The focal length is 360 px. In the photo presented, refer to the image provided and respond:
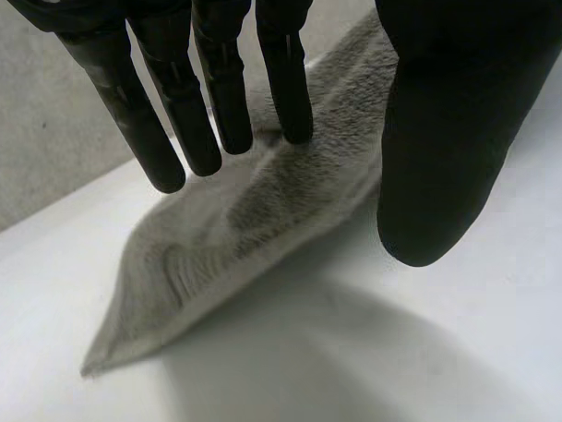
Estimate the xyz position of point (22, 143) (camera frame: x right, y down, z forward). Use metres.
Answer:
(-0.364, -0.095, 0.506)

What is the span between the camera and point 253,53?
65.8 cm

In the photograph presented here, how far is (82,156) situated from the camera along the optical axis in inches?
21.66

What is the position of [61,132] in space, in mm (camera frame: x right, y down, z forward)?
(-322, -115, 528)

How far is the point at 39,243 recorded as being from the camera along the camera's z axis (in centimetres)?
42.4

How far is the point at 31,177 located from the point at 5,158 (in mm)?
39

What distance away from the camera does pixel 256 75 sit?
672 millimetres

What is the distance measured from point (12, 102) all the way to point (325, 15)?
0.563 meters

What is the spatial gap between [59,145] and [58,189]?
66 millimetres

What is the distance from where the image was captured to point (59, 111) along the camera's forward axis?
0.521 metres

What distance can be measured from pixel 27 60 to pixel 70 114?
83 mm

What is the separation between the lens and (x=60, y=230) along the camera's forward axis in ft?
1.423

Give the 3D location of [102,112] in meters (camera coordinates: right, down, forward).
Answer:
(-0.272, -0.151, 0.550)

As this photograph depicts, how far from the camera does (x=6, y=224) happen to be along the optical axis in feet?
1.691

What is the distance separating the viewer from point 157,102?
58.7 centimetres

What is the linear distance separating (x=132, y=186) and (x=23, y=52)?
0.237m

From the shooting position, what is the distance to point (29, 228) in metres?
0.482

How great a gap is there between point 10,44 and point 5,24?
24 mm
